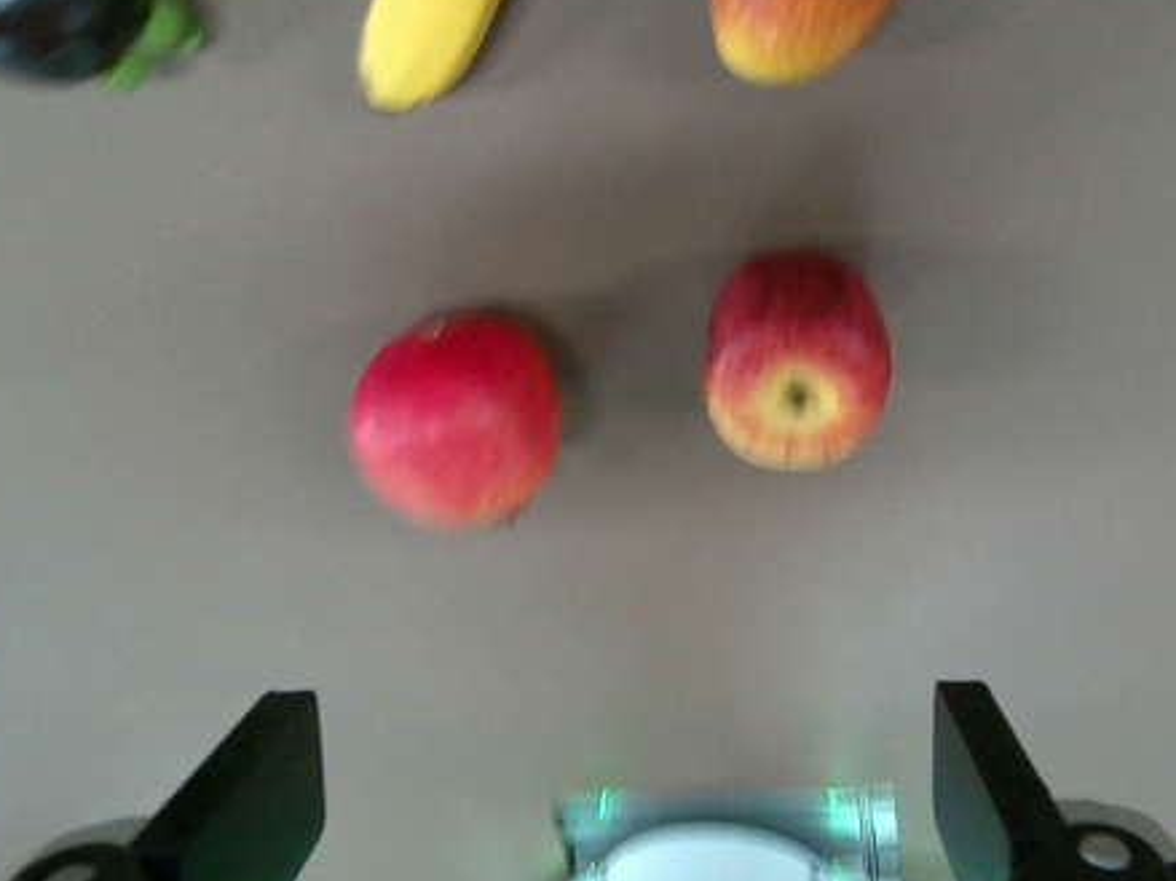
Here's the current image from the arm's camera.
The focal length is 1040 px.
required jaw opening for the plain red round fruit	79 millimetres.
